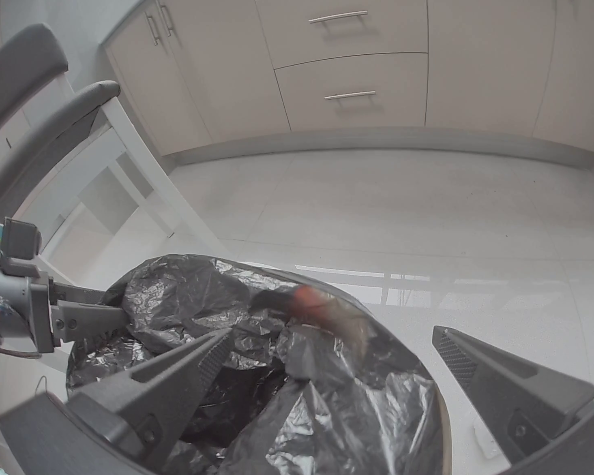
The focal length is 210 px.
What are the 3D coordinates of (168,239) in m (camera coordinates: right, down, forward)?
(-0.449, 0.011, 0.686)

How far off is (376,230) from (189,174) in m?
0.946

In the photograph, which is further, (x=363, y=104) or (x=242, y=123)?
(x=242, y=123)

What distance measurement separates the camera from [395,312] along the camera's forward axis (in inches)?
13.51

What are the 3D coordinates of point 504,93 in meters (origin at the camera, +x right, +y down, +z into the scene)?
(0.567, -0.404, 0.328)

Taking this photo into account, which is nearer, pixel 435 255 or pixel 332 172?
pixel 435 255

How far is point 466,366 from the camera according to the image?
0.057m

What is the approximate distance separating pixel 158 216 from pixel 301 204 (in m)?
0.477

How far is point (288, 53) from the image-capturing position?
484mm

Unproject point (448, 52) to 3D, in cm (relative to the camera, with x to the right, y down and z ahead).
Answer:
(37.2, -47.7, 33.0)

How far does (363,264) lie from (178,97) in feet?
3.026

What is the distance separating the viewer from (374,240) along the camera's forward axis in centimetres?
45.4

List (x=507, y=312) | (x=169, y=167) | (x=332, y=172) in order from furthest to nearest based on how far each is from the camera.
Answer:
(x=169, y=167), (x=332, y=172), (x=507, y=312)

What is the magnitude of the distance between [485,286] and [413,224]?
0.214 metres

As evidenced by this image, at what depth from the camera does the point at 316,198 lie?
606mm

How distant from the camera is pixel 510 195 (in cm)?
39.9

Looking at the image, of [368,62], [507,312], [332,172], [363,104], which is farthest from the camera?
[332,172]

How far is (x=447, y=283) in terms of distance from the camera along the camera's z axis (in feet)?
1.109

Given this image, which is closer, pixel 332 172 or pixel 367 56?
pixel 367 56

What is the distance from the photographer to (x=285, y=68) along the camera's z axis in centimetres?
52.3

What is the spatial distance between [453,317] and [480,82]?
0.614 meters

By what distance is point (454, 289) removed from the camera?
32.6cm

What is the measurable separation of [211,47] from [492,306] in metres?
1.021
